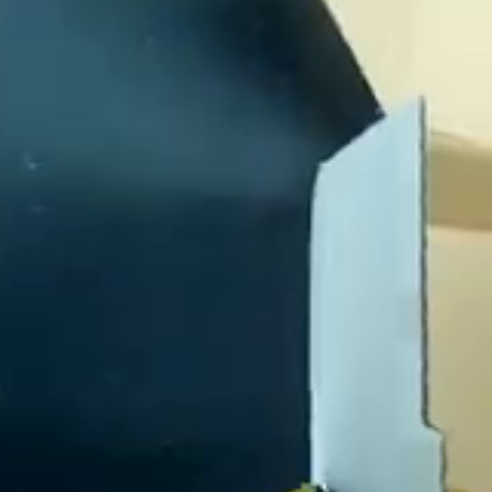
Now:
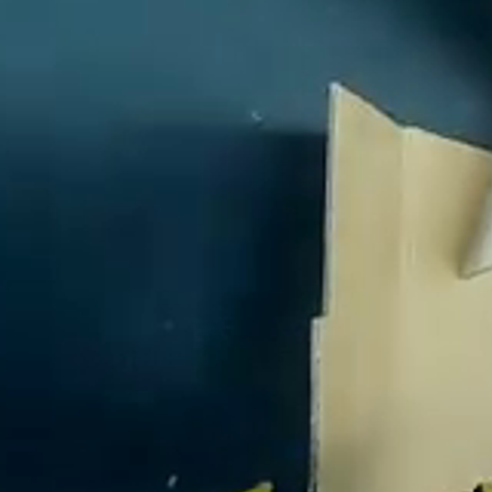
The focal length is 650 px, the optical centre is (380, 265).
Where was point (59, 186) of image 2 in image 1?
out of view
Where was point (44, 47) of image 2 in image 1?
out of view
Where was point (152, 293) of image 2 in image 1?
out of view
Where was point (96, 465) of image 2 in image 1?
out of view
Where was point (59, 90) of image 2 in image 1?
out of view
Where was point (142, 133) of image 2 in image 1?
out of view
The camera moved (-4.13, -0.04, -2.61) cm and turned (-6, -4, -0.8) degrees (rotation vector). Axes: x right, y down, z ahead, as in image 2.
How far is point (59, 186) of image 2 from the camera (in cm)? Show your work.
In image 1: out of view, so can't triangulate
Depth by eye ≈ 15.0 cm
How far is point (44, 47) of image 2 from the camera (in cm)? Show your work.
In image 1: out of view, so can't triangulate
Depth by eye ≈ 14.9 cm
